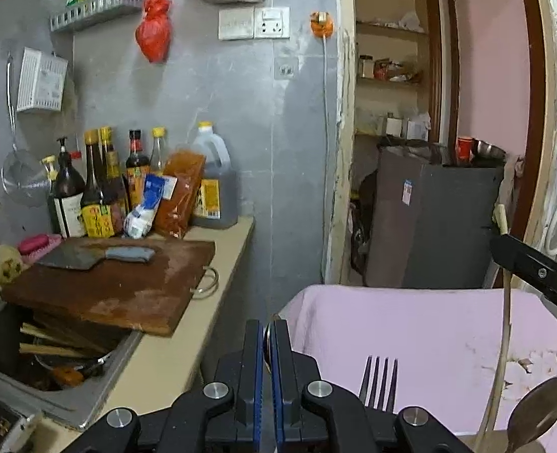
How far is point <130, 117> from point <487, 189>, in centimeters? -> 136.4 cm
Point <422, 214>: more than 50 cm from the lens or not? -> yes
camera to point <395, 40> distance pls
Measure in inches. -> 69.8 in
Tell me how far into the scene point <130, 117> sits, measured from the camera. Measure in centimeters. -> 73.6 cm
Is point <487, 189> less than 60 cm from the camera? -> no
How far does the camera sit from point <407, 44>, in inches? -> 69.9 in
